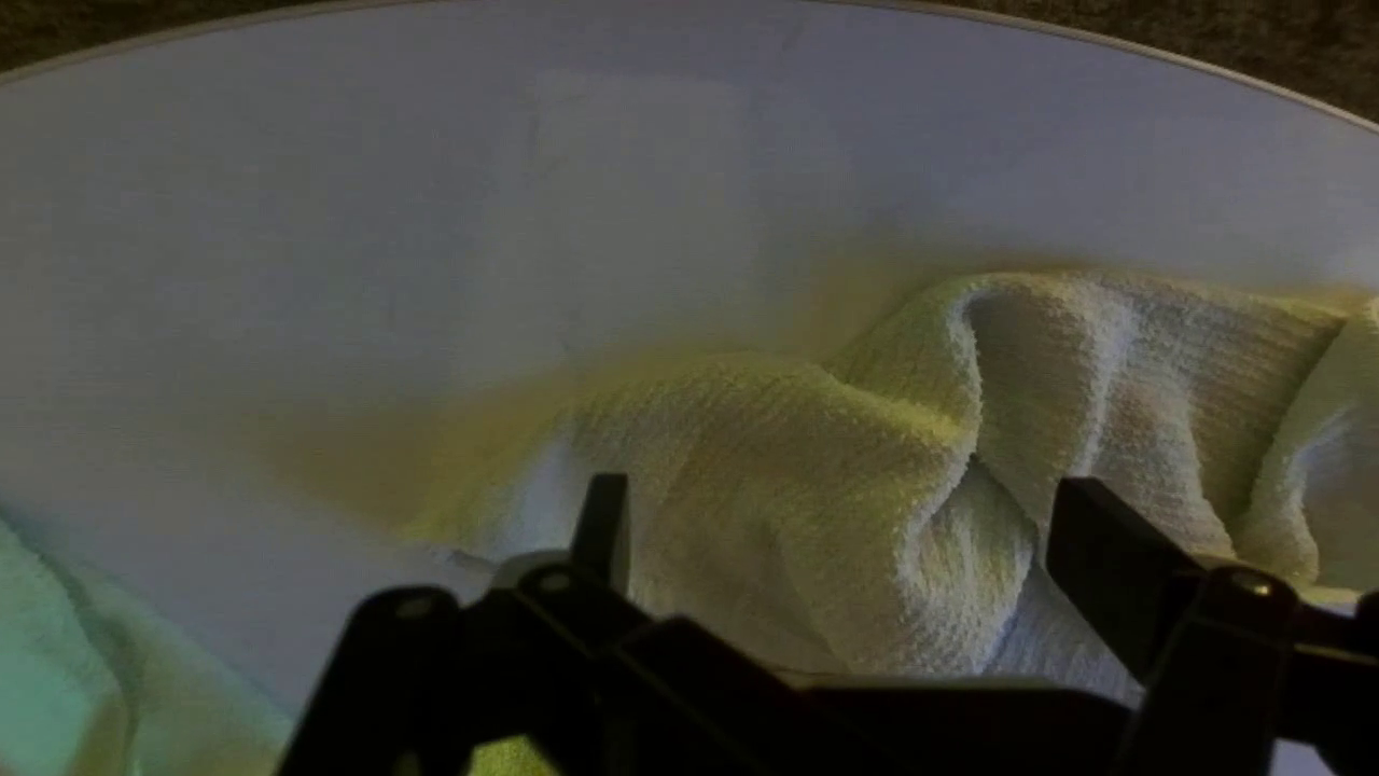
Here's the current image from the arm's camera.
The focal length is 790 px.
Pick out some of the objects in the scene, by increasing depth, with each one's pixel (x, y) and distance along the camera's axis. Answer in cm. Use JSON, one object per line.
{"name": "yellow towel", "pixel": [881, 503], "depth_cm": 23.5}
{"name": "light green cloth", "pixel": [94, 682], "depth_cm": 27.7}

